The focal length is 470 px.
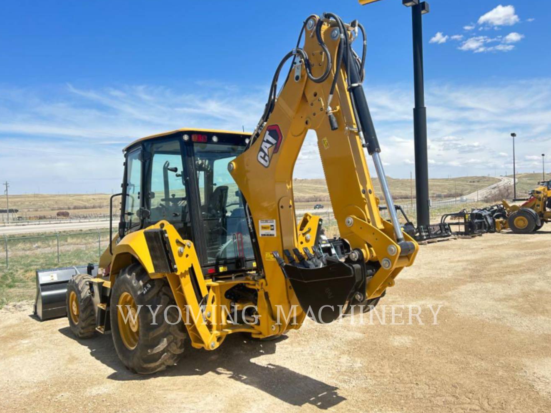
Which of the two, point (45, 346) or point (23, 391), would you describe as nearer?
point (23, 391)

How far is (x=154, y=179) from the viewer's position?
19.4 ft

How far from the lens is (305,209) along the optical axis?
61329 millimetres

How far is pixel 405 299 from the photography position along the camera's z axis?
9060mm

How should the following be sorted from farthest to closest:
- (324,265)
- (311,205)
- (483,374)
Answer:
(311,205) → (483,374) → (324,265)

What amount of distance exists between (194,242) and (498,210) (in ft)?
64.8

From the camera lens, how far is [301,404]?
4588mm

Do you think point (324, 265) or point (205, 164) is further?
point (205, 164)

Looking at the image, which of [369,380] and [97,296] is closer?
[369,380]

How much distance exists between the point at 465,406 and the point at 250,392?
2.08m

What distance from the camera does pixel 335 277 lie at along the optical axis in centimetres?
417

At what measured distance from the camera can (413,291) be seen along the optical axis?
9674 mm

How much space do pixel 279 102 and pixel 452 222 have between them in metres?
26.9

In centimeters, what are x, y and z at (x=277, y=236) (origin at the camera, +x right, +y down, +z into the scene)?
(2, 31, 490)

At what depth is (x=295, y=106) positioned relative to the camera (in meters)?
4.72

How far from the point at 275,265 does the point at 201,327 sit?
1042 millimetres

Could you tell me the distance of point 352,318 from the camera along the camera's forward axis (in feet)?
24.6

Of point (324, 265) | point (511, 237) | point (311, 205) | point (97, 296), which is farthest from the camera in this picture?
point (311, 205)

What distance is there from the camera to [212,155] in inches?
226

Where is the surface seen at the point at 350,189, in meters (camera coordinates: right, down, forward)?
(0.71, -0.16, 4.47)

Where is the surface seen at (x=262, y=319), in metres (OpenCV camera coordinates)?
(-0.14, 1.22, 5.10)

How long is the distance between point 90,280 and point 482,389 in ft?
17.9

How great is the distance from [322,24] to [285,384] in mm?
3732
